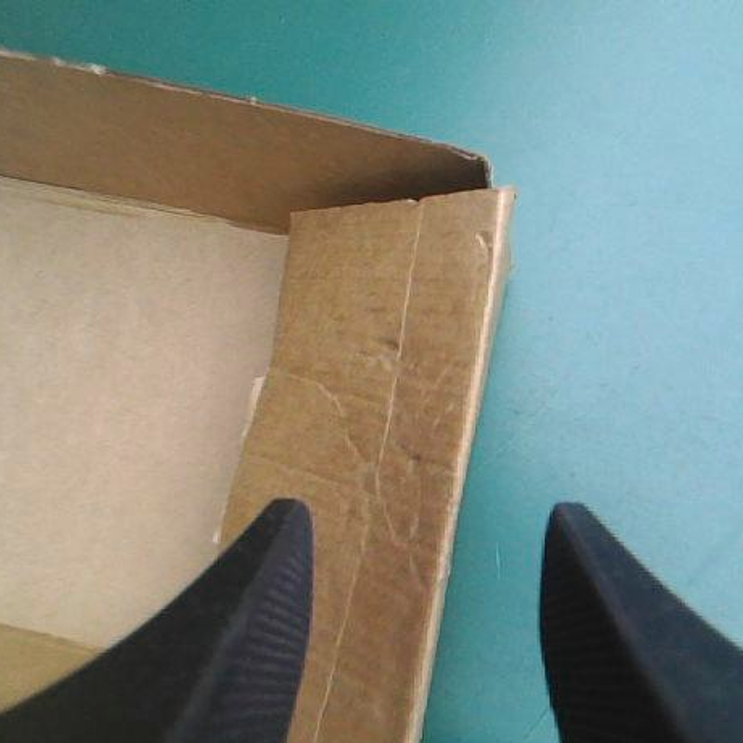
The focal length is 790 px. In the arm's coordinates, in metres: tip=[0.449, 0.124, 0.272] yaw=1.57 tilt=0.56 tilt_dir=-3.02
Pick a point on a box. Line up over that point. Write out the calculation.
Box: at (190, 307)
Going straight down, the gripper lands at: (452, 526)
Gap right in the image: about -0.105 m
Gap up in the image: about 0.084 m
Image right, in the arm's axes = (cos(yaw), sin(yaw)) = (cos(1.57), sin(1.57)) = (0.001, 1.000)
Image up, in the arm's axes = (-sin(yaw), cos(yaw)) = (-1.000, 0.001)
Move = gap right * image right + gap up * image up = -0.105 * (0.001, 1.000) + 0.084 * (-1.000, 0.001) = (-0.084, -0.105) m
New position = tip + move = (0.449, 0.124) + (-0.084, -0.105) = (0.365, 0.019) m
Length of the move = sqrt((-0.084)^2 + (-0.105)^2) = 0.134 m
Lined up already (within 0.02 m)? 0.134 >= 0.02, so no
